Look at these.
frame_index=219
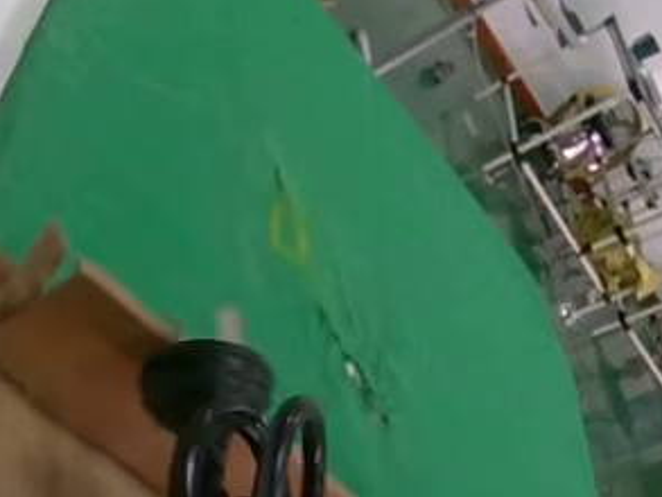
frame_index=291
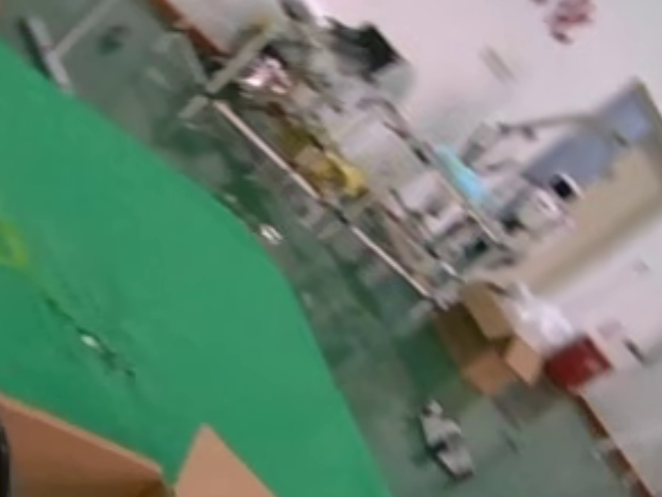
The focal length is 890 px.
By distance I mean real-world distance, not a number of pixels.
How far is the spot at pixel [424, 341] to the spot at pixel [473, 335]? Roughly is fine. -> 534 millimetres
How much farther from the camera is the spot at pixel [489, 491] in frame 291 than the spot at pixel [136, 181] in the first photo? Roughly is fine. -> 3761 millimetres
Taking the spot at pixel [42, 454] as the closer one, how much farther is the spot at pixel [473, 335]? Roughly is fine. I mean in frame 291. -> 5198 millimetres
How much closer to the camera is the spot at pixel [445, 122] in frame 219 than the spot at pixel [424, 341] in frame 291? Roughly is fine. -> 937 millimetres
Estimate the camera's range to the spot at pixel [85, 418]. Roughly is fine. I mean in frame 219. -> 277 millimetres
